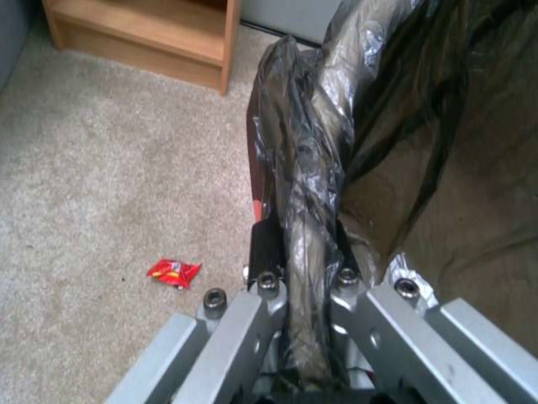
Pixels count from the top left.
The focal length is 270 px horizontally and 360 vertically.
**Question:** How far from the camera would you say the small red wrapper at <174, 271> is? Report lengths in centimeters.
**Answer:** 44

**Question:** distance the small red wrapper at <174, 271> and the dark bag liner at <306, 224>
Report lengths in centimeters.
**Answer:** 37

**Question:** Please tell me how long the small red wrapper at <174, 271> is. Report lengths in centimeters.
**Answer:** 7

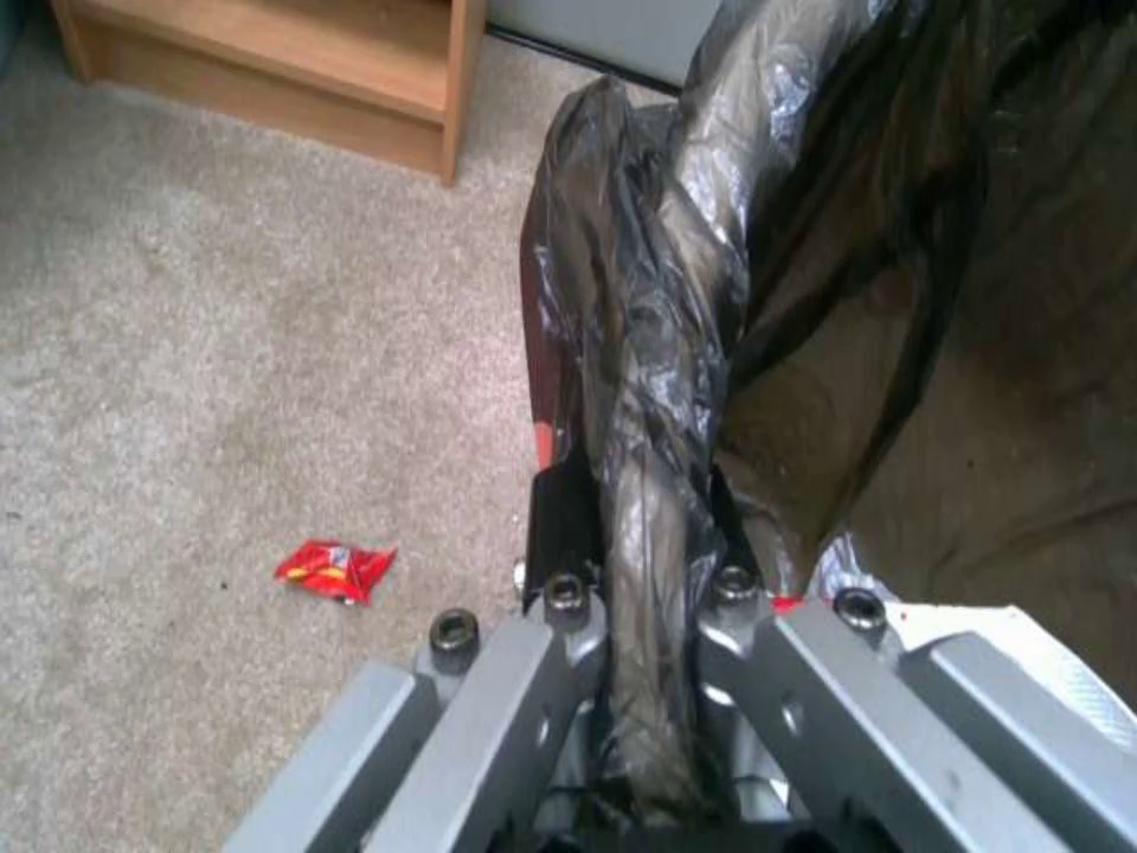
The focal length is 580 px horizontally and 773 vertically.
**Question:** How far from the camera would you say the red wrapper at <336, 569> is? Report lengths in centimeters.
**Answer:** 43

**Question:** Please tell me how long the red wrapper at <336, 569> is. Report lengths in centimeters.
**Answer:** 8

